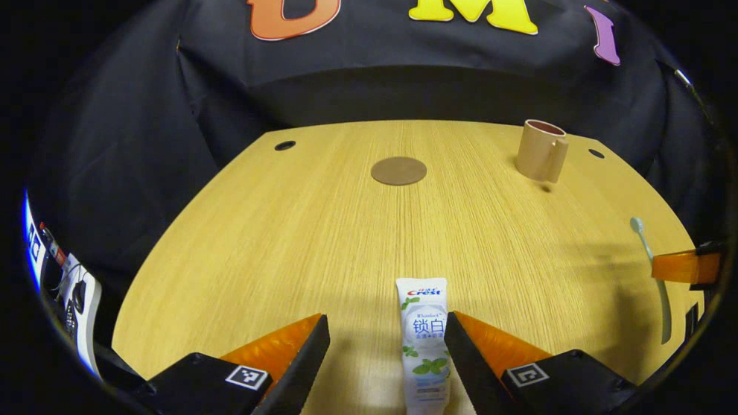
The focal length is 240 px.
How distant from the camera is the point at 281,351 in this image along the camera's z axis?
0.303 feet

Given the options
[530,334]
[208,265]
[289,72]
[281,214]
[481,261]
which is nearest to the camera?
[530,334]

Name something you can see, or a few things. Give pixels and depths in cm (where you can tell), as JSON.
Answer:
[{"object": "desk", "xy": [332, 232], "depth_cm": 25.3}, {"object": "white toothpaste tube", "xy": [424, 349]}, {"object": "toothbrush", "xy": [665, 312]}, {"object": "round brown coaster", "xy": [398, 170], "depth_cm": 33.6}, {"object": "cup", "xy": [541, 149], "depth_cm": 26.0}]

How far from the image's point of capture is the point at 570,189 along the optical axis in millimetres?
268

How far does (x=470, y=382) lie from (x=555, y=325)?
0.391 ft

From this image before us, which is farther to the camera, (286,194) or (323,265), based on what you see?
(286,194)

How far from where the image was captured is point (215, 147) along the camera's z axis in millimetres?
629

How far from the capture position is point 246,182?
0.367 m

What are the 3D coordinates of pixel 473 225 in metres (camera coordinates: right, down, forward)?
(0.112, 0.021, 0.237)

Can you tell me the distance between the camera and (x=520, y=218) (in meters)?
0.235

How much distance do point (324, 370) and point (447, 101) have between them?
59.1cm

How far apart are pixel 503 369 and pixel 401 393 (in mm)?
92

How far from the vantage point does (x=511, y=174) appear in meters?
0.309

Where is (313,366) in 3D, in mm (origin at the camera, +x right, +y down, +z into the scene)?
(-33, 96, 99)

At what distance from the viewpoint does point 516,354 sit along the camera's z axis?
0.075 metres

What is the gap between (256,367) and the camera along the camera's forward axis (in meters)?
0.075

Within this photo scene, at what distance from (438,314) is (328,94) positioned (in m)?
0.550

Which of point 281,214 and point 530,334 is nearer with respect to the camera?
point 530,334
